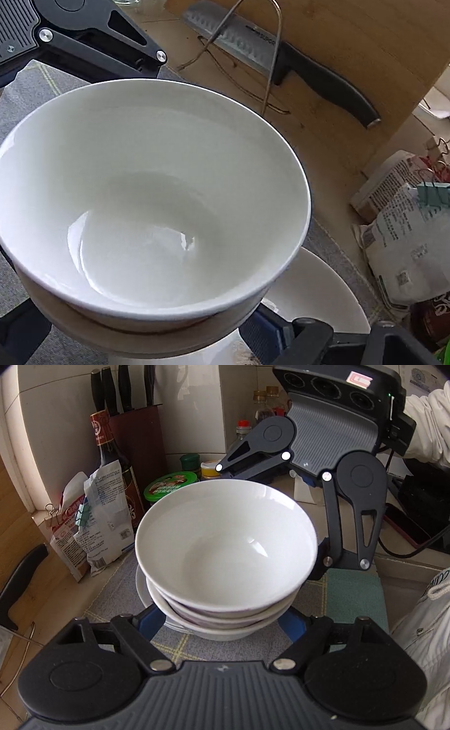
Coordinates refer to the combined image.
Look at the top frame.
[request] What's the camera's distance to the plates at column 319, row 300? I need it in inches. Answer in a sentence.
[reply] The camera sees the plates at column 319, row 300 at a depth of 9.2in.
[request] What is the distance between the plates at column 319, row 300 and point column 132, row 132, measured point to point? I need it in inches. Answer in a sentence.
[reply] The distance from the plates at column 319, row 300 to point column 132, row 132 is 6.7in.
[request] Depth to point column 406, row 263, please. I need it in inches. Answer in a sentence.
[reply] The distance from the camera to point column 406, row 263 is 11.5in.
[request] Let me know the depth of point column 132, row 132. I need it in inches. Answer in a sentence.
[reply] The range from the camera to point column 132, row 132 is 5.6in.
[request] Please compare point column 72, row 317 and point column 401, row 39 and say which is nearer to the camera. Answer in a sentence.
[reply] The nearer to the camera, of point column 72, row 317 and point column 401, row 39, is point column 72, row 317.
